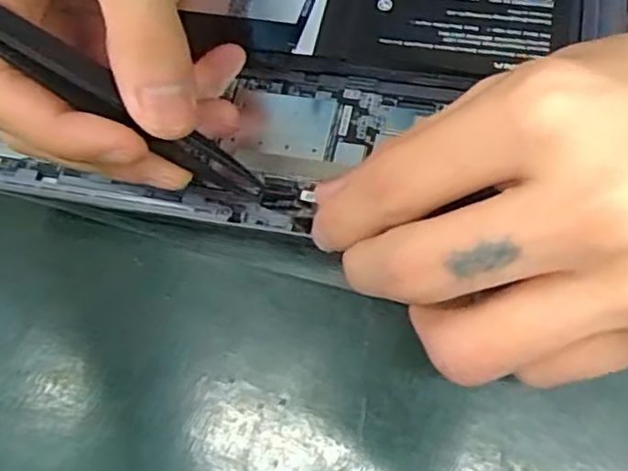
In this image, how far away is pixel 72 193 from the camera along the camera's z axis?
24.3 centimetres

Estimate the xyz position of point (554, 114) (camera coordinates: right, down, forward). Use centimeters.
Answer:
(5.1, -2.5, 13.3)

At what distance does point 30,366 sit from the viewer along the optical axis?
0.448m

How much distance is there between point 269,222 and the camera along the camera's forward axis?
0.228 metres

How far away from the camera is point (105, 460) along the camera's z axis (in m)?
0.481

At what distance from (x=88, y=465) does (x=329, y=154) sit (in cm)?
33.1

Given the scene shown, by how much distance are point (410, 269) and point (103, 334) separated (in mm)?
366

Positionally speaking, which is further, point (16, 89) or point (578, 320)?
point (16, 89)

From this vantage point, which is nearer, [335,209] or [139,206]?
[335,209]

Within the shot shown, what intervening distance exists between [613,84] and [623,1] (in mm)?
123

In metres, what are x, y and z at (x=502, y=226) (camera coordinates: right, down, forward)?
(0.041, -0.002, 0.142)

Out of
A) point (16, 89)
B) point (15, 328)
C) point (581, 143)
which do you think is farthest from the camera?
point (15, 328)

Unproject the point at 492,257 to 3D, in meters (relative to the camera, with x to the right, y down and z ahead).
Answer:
(0.039, 0.005, 0.145)

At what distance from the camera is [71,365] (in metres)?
0.466

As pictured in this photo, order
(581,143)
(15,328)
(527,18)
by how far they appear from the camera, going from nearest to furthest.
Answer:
(581,143) < (527,18) < (15,328)

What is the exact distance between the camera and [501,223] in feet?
0.467

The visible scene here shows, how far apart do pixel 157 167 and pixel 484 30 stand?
0.423 feet

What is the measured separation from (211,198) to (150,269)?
0.908 ft

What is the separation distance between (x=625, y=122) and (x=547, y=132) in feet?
0.058

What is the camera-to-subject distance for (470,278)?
0.150 metres

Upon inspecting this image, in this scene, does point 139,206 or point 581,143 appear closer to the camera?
point 581,143

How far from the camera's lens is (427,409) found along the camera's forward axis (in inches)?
9.09

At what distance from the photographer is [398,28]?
244mm
